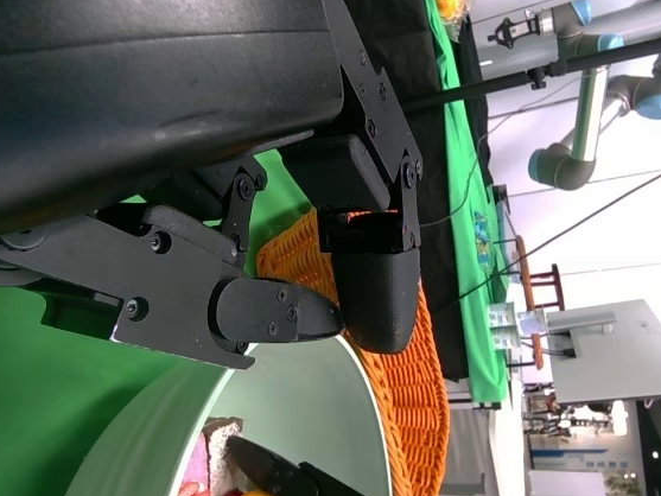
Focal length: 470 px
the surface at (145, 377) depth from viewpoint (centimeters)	24.8
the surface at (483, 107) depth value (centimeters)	122.2
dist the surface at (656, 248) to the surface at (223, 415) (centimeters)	205.7
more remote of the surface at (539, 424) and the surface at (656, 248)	surface at (539, 424)
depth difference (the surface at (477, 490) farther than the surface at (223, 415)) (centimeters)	89.2
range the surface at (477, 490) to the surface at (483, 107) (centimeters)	100.6
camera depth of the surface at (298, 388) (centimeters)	30.1
